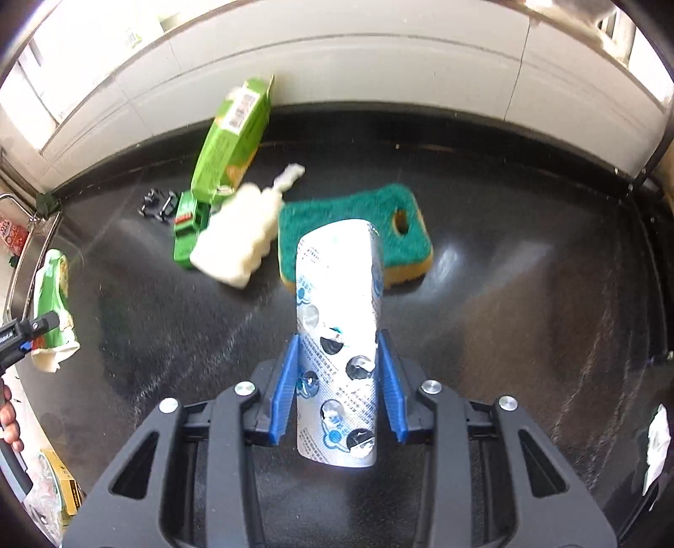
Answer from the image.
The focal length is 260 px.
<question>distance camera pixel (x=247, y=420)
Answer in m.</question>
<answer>approximately 0.067 m</answer>
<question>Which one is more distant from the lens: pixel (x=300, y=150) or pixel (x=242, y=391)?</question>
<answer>pixel (x=300, y=150)</answer>
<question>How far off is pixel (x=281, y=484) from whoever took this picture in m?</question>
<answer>approximately 0.141 m</answer>
